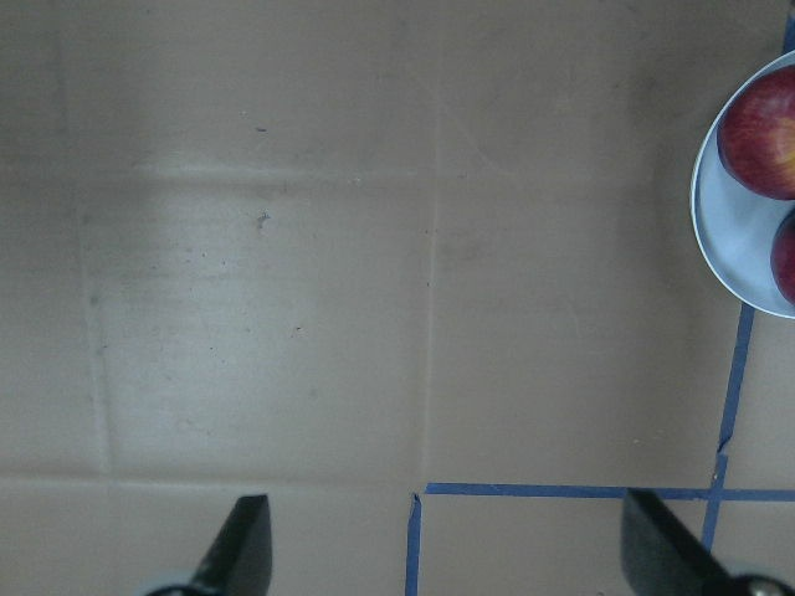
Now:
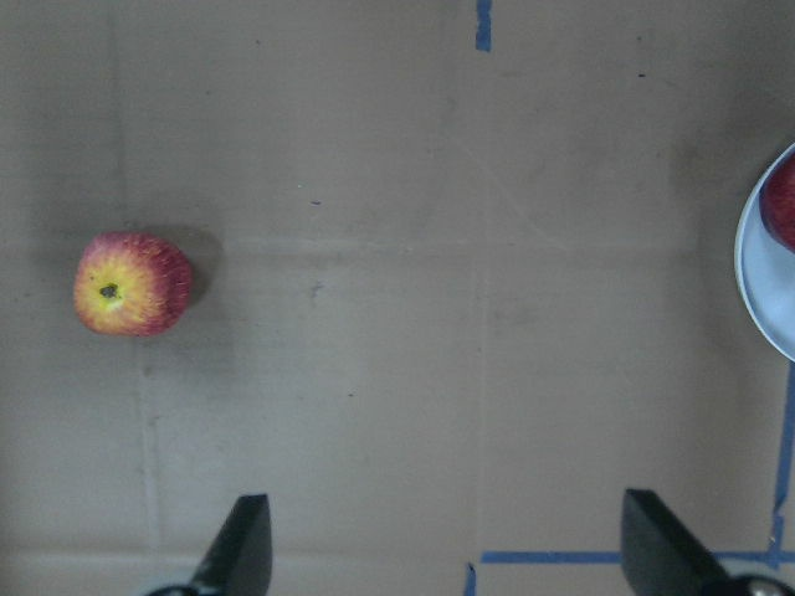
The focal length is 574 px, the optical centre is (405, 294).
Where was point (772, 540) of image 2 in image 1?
[714, 479]
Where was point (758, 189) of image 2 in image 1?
[717, 121]
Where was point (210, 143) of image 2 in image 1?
[150, 64]
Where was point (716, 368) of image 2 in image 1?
[667, 307]
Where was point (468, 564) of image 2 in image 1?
[414, 494]
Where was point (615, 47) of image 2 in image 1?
out of view
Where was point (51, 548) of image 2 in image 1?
[6, 473]
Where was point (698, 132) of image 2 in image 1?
[658, 61]
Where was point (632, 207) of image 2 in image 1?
[587, 140]
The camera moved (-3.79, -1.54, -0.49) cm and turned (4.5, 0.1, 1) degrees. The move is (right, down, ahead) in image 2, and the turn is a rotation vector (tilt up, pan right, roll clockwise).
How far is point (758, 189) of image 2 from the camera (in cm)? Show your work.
In image 1: (717, 121)
Lens distortion: small
With the camera's turn undone = (717, 121) rotated by (-4.5, -0.1, -1) degrees = (707, 164)
Shift in x = 707 - 758 = -51 px
Pixels from centre = 707 - 405 = 302 px
Depth = (focal length * move right - pixels from centre * move ahead) / shift = (574 * (-3.79) - 302 * (-0.49)) / (-51) = (-2175.46 - (-147.98)) / (-51) = -2027.48 / (-51) = 39.8 cm
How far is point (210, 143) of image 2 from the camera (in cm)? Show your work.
In image 1: (150, 64)
Lens distortion: small
With the camera's turn undone = (150, 64) rotated by (-4.5, -0.1, -1) degrees = (152, 119)
Shift in x = 152 - 210 = -58 px
Pixels from centre = 152 - 405 = -253 px
Depth = (focal length * move right - pixels from centre * move ahead) / shift = (574 * (-3.79) - (-253) * (-0.49)) / (-58) = (-2175.46 - 123.97) / (-58) = -2299.43 / (-58) = 39.6 cm
